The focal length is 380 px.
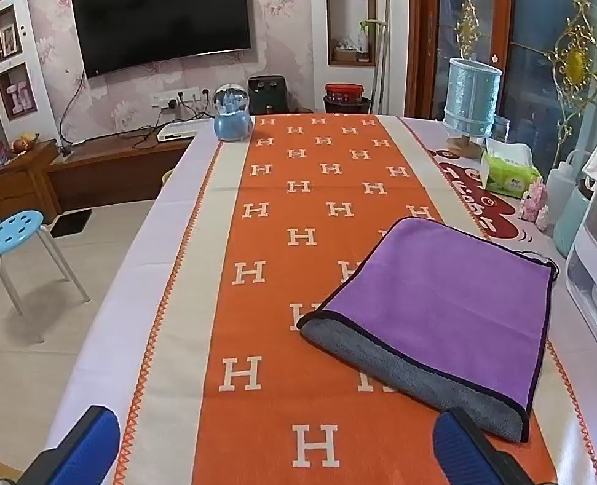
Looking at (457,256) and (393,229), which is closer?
(457,256)

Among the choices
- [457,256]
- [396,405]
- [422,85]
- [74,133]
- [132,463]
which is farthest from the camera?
[74,133]

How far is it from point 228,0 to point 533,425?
2396 millimetres

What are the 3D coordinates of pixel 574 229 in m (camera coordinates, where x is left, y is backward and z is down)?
(-0.493, -0.546, -0.045)

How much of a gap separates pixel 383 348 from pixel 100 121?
2.633m

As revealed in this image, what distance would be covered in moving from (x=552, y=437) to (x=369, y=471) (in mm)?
222

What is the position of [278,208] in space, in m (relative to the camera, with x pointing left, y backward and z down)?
(0.036, -0.690, -0.063)

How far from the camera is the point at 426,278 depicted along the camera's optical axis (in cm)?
52.1

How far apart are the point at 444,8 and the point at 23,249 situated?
2726 millimetres

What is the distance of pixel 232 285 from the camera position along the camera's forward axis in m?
0.521

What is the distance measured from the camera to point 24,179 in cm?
199.0

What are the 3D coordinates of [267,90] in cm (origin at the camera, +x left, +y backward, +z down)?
(16.4, -207.7, -89.4)

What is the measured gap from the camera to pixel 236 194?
2.415ft

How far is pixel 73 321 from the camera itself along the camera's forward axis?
1502 millimetres

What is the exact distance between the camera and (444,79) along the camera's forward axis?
160.3cm

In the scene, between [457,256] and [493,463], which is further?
[457,256]

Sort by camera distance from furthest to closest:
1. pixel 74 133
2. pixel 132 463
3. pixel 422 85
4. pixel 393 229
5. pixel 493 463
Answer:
pixel 74 133, pixel 422 85, pixel 393 229, pixel 132 463, pixel 493 463

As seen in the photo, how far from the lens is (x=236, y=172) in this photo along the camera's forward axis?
32.44 inches

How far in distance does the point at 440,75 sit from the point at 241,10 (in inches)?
47.59

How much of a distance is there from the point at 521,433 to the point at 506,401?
0.132 ft

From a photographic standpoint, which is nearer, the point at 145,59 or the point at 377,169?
the point at 377,169

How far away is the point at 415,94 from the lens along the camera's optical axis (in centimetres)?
175.7

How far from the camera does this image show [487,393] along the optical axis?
348 millimetres
